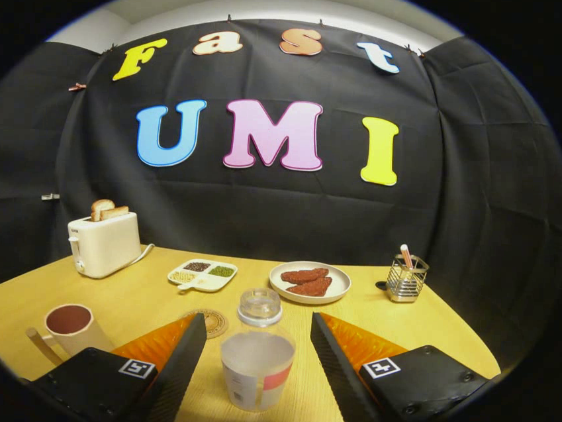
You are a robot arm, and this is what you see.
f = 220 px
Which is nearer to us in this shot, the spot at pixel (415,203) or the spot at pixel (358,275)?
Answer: spot at pixel (358,275)
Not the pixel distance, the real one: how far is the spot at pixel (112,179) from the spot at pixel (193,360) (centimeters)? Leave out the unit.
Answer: 95.4
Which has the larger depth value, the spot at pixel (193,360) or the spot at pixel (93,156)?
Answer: spot at pixel (93,156)
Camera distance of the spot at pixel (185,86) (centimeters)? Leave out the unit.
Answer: 70.3
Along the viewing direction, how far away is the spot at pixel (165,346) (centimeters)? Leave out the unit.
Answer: 7.8
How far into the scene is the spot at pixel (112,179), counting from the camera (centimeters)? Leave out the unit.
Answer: 71.9
